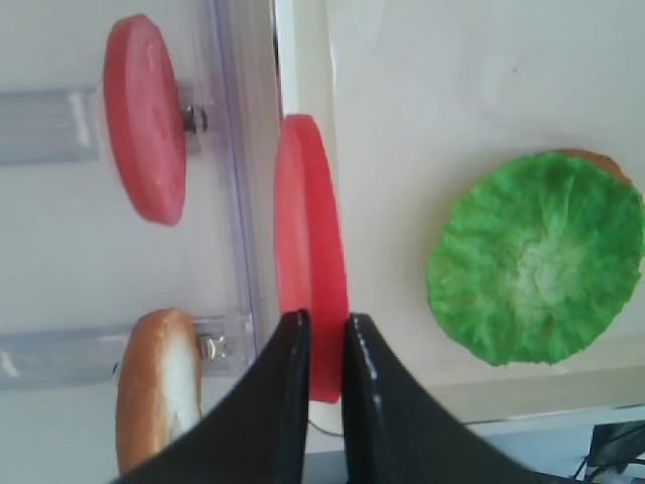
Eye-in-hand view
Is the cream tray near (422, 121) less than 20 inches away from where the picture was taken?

Yep.

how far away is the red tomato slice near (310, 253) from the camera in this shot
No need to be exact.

About 11 centimetres.

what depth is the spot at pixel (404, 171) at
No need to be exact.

About 26 centimetres.

